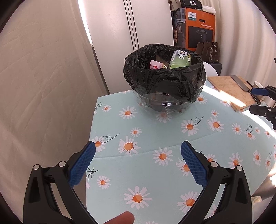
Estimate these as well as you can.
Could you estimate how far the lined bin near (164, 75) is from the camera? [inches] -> 8.1
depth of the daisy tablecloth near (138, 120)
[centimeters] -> 36.3
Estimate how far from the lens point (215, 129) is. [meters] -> 0.281
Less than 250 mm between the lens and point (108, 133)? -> nope
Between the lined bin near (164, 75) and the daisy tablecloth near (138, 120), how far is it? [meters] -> 0.196
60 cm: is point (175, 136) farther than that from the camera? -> nope
